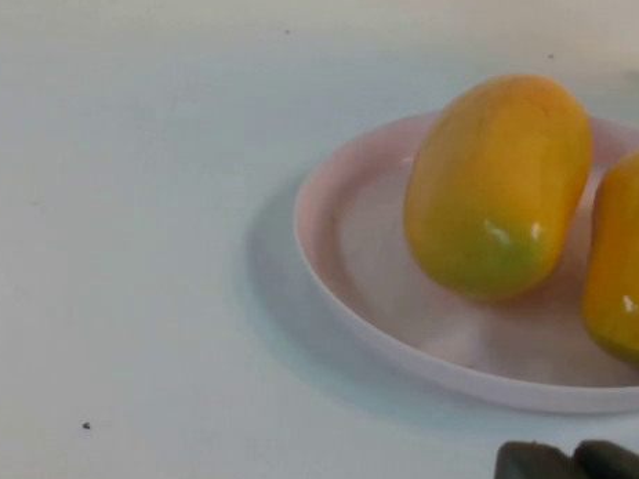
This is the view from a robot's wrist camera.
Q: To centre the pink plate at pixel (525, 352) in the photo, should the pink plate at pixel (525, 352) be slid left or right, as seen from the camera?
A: left
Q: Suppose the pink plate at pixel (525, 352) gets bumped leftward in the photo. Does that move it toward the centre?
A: yes
